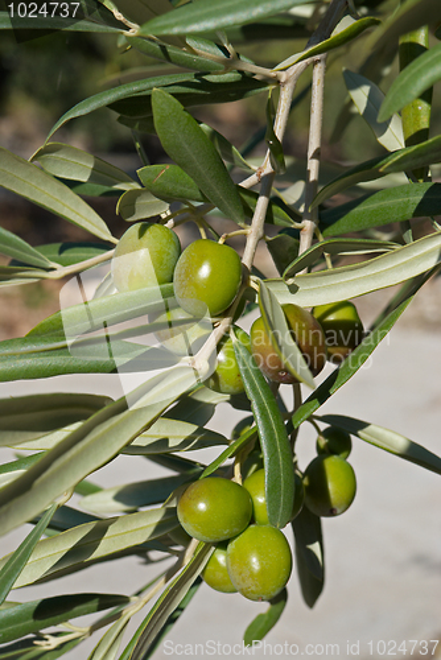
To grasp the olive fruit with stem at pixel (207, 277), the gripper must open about two centimetres.
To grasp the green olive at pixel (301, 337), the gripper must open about two centimetres.
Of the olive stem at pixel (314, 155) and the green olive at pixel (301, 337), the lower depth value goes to the green olive.
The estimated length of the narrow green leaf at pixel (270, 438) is five centimetres.
